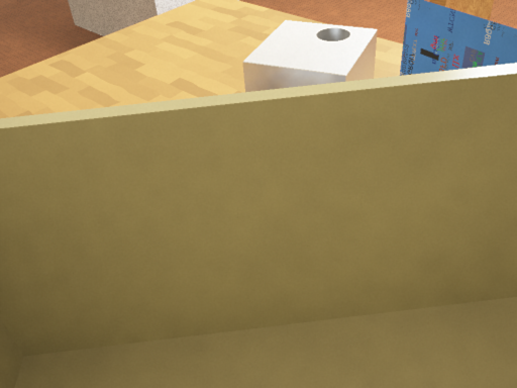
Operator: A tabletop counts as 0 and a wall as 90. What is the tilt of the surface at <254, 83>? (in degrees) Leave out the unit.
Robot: 90
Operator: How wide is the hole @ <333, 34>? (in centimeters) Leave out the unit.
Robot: 3
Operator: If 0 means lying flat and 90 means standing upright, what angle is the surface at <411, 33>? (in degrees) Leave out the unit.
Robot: 90
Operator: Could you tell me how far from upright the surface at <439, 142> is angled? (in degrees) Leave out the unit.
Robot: 0
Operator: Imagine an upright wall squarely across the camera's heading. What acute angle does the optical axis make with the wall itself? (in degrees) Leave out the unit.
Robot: 51
